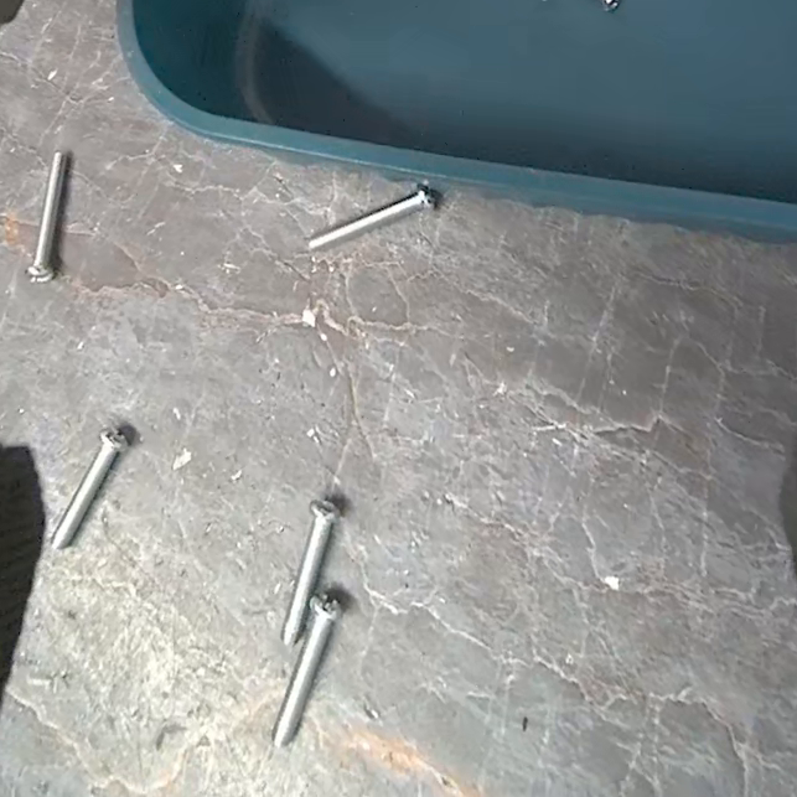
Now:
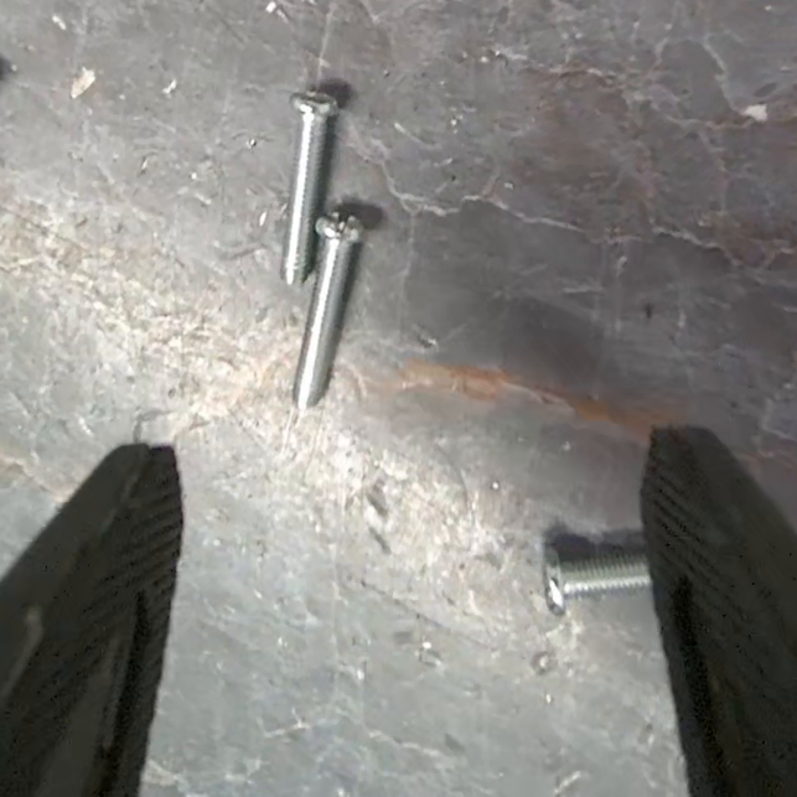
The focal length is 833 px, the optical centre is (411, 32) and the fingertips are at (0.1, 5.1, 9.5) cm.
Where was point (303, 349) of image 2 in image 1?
[285, 697]
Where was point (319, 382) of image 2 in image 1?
[291, 728]
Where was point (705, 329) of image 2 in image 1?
[562, 748]
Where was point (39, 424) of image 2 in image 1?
[95, 717]
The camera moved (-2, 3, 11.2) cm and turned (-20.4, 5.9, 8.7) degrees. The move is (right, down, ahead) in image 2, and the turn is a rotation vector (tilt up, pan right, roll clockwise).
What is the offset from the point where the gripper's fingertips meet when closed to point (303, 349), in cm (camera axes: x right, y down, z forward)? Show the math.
In image 1: (285, 697)
Lens distortion: small, but non-square pixels can throw off triangulation
Depth ≈ 15.9 cm
Right of the camera ≈ -2.1 cm
Down from the camera ≈ 5.6 cm
From the fingertips = (right, down, depth) - fingertips = (-2.1, 5.6, 15.9) - (0.1, 5.1, 9.5) = (-2.2, 0.5, 6.4) cm
Would the fingertips close on that exact spot? no
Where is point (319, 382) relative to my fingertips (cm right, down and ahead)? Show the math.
In image 1: (291, 728)
Lens distortion: small, but non-square pixels can throw off triangulation
Depth ≈ 15.9 cm
Right of the camera ≈ -1.8 cm
Down from the camera ≈ 6.2 cm
From the fingertips = (right, down, depth) - fingertips = (-1.8, 6.2, 15.9) - (0.1, 5.1, 9.5) = (-1.9, 1.1, 6.4) cm
Would the fingertips close on that exact spot? no
